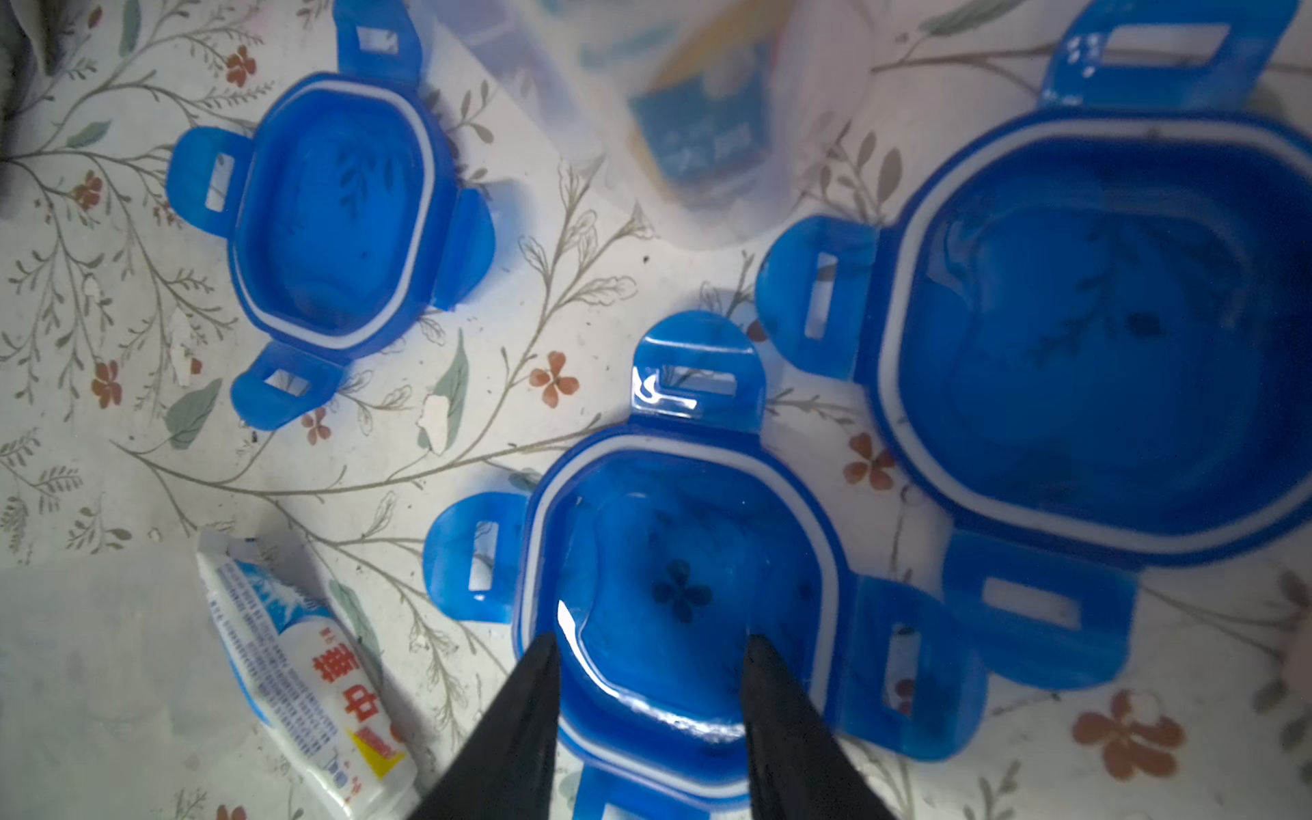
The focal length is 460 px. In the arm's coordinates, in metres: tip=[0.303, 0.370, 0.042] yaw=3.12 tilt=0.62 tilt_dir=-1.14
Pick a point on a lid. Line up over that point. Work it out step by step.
Lid: at (1077, 351)
Where the gripper would land: (679, 623)
Offset right in the picture: about 0.086 m
Offset up in the picture: about 0.060 m
Picture right, in the arm's axes = (cos(yaw), sin(yaw)) = (cos(3.12), sin(3.12)) = (-1.000, 0.022)
Picture up, in the arm's axes = (-sin(yaw), cos(yaw)) = (-0.022, -1.000)
Move = offset right * picture right + offset up * picture up = 0.086 * (-1.000, 0.022) + 0.060 * (-0.022, -1.000) = (-0.087, -0.058) m
New position = tip + move = (0.303, 0.370) + (-0.087, -0.058) = (0.216, 0.312) m
Length of the move = sqrt((-0.087)^2 + (-0.058)^2) = 0.105 m
Already lined up (within 0.02 m)? 0.105 >= 0.02, so no
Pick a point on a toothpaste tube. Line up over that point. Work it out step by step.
Toothpaste tube: at (303, 678)
Where the gripper would land: (679, 623)
Offset right in the picture: about -0.110 m
Offset up in the picture: about -0.022 m
Picture right, in the arm's axes = (cos(yaw), sin(yaw)) = (cos(3.12), sin(3.12)) = (-1.000, 0.022)
Picture up, in the arm's axes = (-sin(yaw), cos(yaw)) = (-0.022, -1.000)
Move = offset right * picture right + offset up * picture up = -0.110 * (-1.000, 0.022) + (-0.022) * (-0.022, -1.000) = (0.110, 0.020) m
New position = tip + move = (0.303, 0.370) + (0.110, 0.020) = (0.413, 0.390) m
Length of the move = sqrt(0.110^2 + 0.020^2) = 0.112 m
Already lined up (within 0.02 m)? 0.112 >= 0.02, so no
